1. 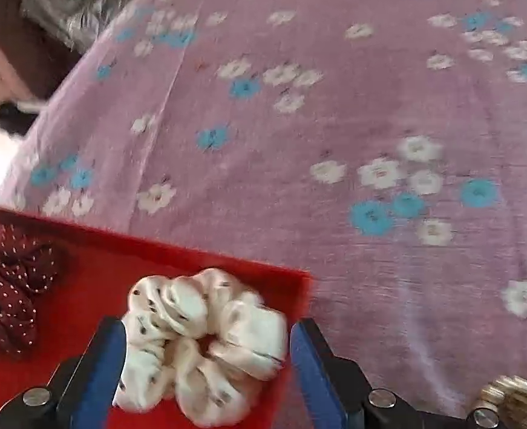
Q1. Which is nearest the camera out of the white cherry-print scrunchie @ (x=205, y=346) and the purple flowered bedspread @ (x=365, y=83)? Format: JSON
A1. {"result": "white cherry-print scrunchie"}

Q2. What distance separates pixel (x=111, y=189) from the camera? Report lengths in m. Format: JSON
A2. {"result_m": 0.256}

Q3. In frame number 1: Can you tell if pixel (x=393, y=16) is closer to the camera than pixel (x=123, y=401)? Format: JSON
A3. {"result": false}

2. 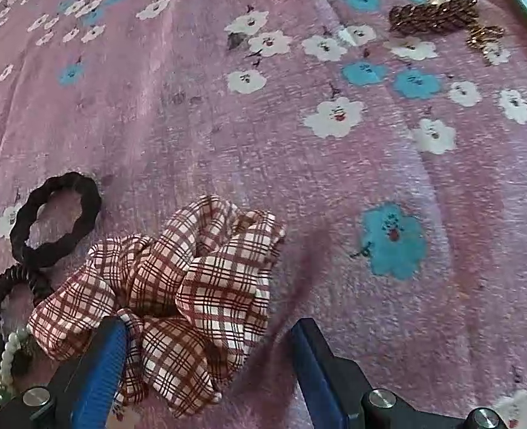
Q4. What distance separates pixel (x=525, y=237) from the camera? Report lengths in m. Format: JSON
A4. {"result_m": 0.121}

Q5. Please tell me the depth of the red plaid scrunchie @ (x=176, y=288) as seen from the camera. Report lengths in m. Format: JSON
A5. {"result_m": 0.114}

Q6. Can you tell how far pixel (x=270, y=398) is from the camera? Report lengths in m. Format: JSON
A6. {"result_m": 0.120}

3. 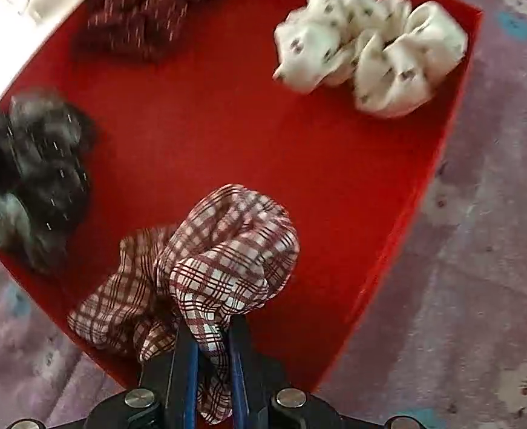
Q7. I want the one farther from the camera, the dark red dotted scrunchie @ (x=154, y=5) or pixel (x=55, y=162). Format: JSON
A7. {"result": "dark red dotted scrunchie @ (x=154, y=5)"}

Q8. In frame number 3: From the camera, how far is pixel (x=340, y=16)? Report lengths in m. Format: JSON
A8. {"result_m": 0.163}

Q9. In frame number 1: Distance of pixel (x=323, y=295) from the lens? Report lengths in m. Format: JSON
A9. {"result_m": 0.199}

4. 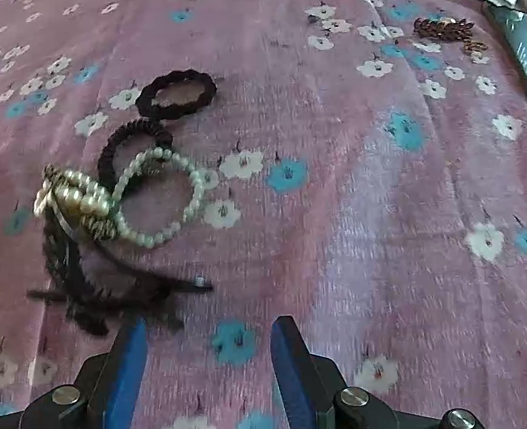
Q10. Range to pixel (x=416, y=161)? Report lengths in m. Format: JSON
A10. {"result_m": 0.212}

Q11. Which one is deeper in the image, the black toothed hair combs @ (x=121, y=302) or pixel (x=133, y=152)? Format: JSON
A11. {"result": "pixel (x=133, y=152)"}

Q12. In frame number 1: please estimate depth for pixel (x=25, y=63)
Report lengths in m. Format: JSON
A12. {"result_m": 1.368}

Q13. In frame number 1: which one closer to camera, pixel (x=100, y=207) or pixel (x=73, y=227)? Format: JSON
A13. {"result": "pixel (x=73, y=227)"}

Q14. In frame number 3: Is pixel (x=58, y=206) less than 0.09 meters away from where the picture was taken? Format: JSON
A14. {"result": false}

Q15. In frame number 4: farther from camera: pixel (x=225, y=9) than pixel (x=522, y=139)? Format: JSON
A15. {"result": true}

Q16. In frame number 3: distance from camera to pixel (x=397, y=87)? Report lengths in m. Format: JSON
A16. {"result_m": 0.150}

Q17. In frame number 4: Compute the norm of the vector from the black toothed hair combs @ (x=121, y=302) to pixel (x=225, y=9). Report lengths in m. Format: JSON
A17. {"result_m": 0.282}

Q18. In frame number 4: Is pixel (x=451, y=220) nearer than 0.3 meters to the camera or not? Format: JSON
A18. {"result": true}

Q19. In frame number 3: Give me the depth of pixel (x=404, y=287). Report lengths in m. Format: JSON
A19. {"result_m": 0.149}

